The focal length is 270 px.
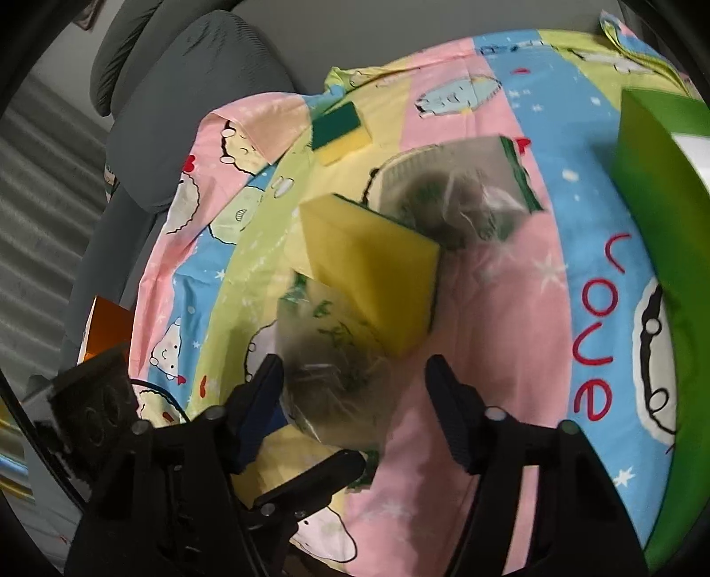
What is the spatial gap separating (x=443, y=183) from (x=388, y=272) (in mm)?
52

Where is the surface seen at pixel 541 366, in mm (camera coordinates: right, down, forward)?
(92, 39, 109)

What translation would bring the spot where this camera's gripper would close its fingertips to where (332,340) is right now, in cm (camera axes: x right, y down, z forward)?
(-1.3, -1.2, 0.1)

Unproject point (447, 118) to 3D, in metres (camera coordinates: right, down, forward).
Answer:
(0.091, -0.172, 0.225)

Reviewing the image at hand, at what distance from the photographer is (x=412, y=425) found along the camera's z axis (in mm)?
133

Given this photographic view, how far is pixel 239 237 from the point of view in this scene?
37.5 centimetres

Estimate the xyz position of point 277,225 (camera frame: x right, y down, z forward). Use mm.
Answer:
(-90, -72, 292)

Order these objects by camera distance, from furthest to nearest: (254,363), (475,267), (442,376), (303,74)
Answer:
(303,74) > (254,363) > (475,267) > (442,376)

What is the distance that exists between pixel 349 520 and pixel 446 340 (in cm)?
12.8

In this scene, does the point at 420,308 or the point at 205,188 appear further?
the point at 205,188

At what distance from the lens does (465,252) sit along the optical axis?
157mm

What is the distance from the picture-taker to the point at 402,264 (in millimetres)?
115

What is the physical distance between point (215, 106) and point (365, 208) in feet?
1.412

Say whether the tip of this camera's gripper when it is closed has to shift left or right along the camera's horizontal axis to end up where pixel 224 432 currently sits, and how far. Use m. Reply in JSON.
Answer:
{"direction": "left", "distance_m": 0.043}

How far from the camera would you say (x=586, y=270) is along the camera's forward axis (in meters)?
0.111

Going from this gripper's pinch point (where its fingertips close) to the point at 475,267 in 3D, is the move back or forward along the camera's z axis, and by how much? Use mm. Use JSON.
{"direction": "forward", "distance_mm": 21}

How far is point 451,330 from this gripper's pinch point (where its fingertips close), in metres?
0.056

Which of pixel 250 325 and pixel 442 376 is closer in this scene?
pixel 442 376

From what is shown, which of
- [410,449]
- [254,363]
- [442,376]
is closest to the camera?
[442,376]

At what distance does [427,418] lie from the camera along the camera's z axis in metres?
0.131

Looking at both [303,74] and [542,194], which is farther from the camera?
[303,74]

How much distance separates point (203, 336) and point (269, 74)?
0.451 m

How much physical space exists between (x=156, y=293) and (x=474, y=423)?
477mm

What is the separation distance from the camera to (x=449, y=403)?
0.086 m

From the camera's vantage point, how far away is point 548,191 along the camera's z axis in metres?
0.140

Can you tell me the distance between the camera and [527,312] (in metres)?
0.124

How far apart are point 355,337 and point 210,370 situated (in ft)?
0.670
